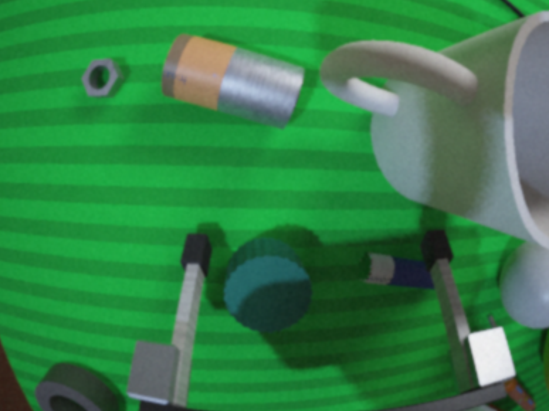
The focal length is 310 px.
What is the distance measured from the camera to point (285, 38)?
0.123 m

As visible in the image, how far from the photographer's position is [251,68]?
0.332 feet

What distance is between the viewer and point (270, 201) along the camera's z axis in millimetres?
137

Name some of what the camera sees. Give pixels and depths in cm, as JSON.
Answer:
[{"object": "battery", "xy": [395, 271], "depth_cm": 13.5}, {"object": "cap", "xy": [267, 285], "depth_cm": 11.9}, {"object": "ball", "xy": [541, 285], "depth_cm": 11.6}, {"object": "mug", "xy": [478, 128], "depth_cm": 6.5}, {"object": "nut", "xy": [94, 75], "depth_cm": 11.4}]

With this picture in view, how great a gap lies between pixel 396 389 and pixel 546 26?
0.210 metres

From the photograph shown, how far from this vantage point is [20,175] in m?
0.122

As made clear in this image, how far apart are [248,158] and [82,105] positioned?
0.083 metres

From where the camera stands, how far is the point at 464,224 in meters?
0.150

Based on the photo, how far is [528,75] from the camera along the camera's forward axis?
0.091 metres

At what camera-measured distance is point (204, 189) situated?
0.133 m

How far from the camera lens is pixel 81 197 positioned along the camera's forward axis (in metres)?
0.128

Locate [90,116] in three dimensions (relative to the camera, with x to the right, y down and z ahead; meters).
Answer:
(-0.086, -0.039, 0.121)

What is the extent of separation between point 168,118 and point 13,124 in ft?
0.294

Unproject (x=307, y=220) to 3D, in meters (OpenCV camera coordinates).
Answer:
(0.015, 0.007, 0.140)
